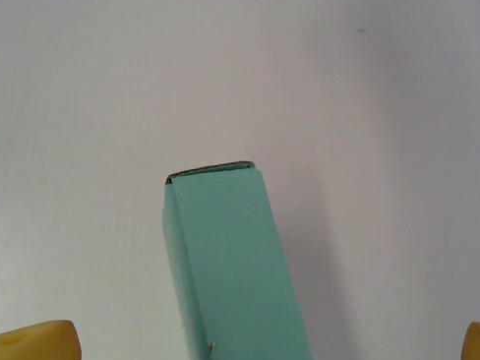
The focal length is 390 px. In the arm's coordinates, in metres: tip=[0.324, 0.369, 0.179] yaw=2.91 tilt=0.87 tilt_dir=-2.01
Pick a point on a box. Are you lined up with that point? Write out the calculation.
Box: pixel (249, 347)
Spot straight below the gripper: (244, 341)
Gap right in the picture: about 0.002 m
Gap up in the picture: about -0.001 m
Picture right, in the arm's axes = (cos(yaw), sin(yaw)) = (cos(2.91), sin(2.91)) = (-0.973, 0.230)
Picture up, in the arm's axes = (-sin(yaw), cos(yaw)) = (-0.230, -0.973)
Move = gap right * picture right + gap up * picture up = 0.002 * (-0.973, 0.230) + (-0.001) * (-0.230, -0.973) = (-0.002, 0.001) m
Target = tip + move = (0.324, 0.369) + (-0.002, 0.001) = (0.322, 0.370) m
Distance to move = sqrt((-0.002)^2 + 0.001^2) = 0.002 m
Lined up (within 0.02 m)? 0.002 < 0.02, so yes
